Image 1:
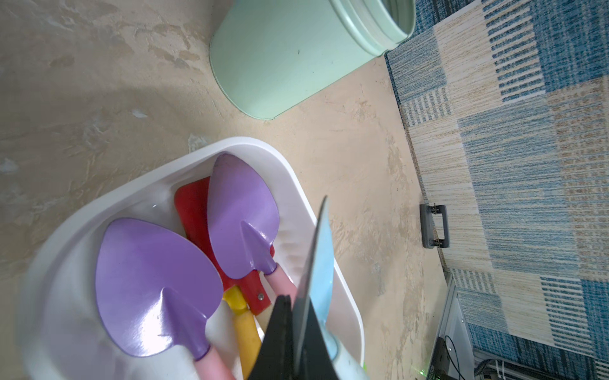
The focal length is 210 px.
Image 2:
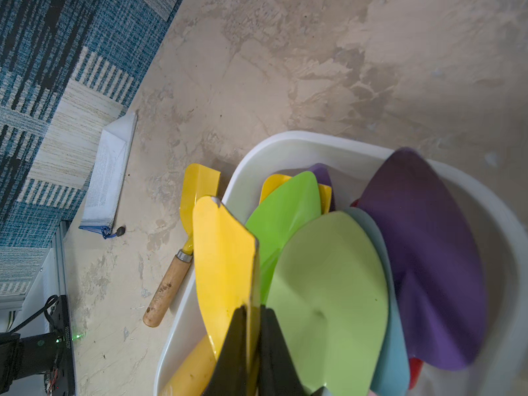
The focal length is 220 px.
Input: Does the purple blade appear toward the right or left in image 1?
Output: left
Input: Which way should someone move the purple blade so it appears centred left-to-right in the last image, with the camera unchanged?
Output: left
